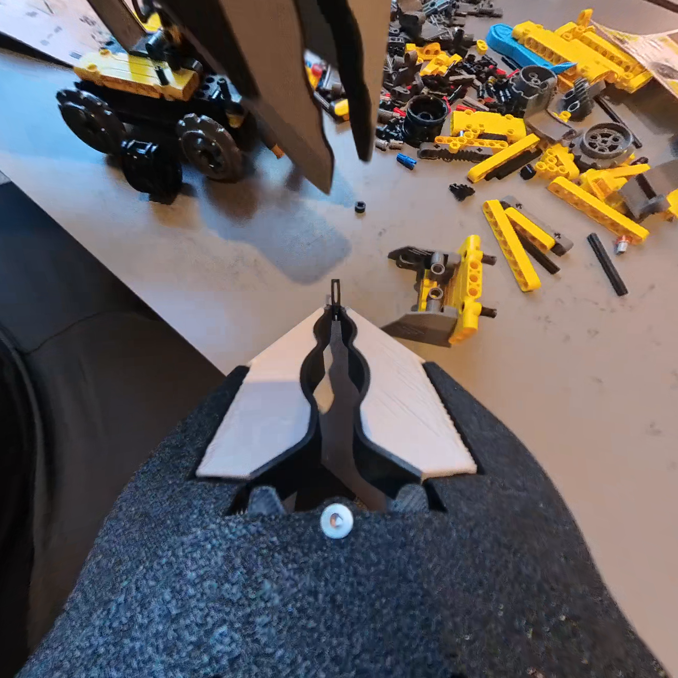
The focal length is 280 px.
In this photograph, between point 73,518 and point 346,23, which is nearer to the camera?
point 346,23

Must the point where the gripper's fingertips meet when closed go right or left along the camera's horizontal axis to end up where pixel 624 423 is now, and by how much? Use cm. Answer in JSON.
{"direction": "right", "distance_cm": 15.6}

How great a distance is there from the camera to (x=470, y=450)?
6.9 cm

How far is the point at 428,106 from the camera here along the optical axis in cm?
21.9

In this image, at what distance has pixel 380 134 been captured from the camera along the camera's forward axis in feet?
0.727

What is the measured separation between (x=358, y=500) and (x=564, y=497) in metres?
0.102

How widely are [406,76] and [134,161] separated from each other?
0.216 meters

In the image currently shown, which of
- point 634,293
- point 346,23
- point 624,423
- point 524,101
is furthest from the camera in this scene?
point 524,101

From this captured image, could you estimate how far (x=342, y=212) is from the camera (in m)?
0.199

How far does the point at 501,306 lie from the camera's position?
0.177 m

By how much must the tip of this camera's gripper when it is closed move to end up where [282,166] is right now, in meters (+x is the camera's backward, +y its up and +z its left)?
(-0.058, 0.114, 0.041)

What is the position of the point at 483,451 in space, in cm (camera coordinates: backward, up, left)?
(-6.9, -2.7, -3.5)

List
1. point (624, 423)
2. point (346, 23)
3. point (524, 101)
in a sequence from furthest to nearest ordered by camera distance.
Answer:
point (524, 101), point (624, 423), point (346, 23)

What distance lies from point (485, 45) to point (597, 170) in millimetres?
170

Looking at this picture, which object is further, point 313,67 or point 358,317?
point 313,67

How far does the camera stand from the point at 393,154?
22.0cm

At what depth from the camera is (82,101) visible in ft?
0.571

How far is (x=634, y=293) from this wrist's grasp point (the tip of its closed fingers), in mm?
194

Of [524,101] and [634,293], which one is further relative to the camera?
[524,101]

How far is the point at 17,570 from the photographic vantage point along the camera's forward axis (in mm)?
184

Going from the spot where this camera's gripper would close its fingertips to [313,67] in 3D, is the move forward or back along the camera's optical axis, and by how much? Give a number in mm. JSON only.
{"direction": "forward", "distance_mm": 89}

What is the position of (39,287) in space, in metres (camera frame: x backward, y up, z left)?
(-0.271, 0.049, 0.285)

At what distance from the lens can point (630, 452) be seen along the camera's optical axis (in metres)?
0.150

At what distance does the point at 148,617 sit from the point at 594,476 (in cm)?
19.1

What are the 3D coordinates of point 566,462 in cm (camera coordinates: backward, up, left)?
(-14.7, -6.4, -11.8)

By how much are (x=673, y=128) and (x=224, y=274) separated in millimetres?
384

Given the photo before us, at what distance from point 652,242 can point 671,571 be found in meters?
0.199
